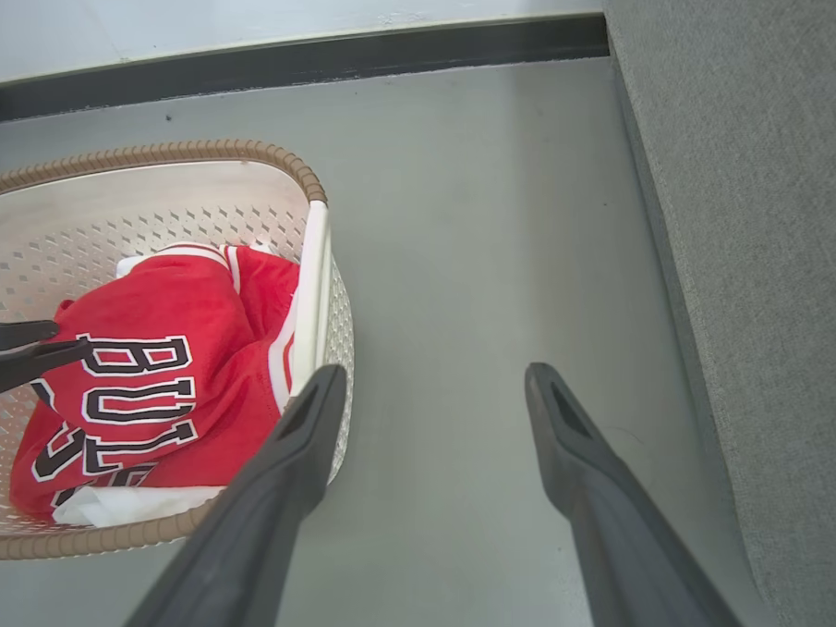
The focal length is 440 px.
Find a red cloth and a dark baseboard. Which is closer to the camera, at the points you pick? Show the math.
Red cloth: at (158, 411), depth ≈ 25.1 cm
Dark baseboard: at (568, 37), depth ≈ 45.1 cm
Depths: 25.1 < 45.1
Closer: red cloth
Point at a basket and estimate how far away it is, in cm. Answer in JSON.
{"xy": [18, 245], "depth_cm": 31.0}
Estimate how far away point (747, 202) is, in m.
0.18
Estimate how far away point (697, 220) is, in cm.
22.1
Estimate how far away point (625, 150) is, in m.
0.42
